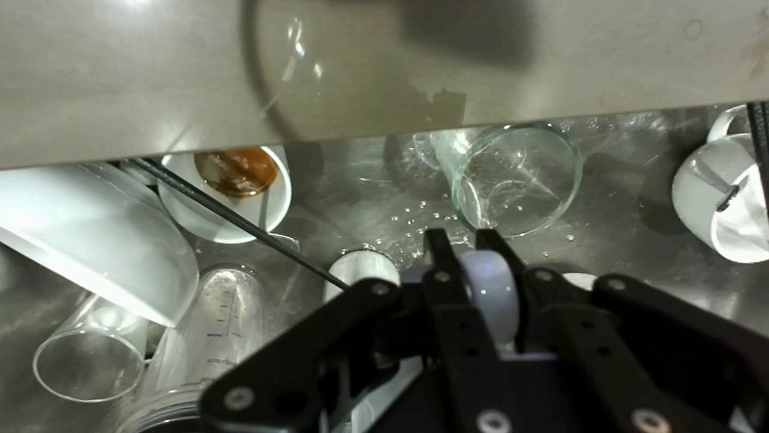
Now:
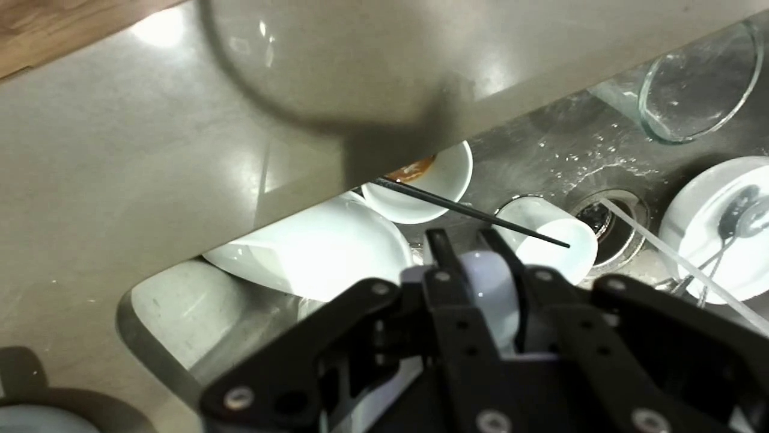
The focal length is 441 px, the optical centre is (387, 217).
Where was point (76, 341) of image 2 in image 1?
out of view
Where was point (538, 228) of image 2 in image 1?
hidden
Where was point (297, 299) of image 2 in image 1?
[85, 289]
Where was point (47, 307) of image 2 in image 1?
out of view
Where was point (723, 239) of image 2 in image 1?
hidden
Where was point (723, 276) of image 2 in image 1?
hidden
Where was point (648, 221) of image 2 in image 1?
hidden
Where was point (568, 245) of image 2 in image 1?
hidden
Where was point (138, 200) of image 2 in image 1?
out of view
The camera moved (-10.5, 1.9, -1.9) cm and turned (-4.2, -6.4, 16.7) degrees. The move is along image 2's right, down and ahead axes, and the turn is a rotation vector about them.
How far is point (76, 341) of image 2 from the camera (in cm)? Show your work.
Same point in image 1: out of view, so can't triangulate
Estimated depth ≈ 21.4 cm
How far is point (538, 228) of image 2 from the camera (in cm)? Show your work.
Same point in image 1: hidden, so can't triangulate
Estimated depth ≈ 39.5 cm
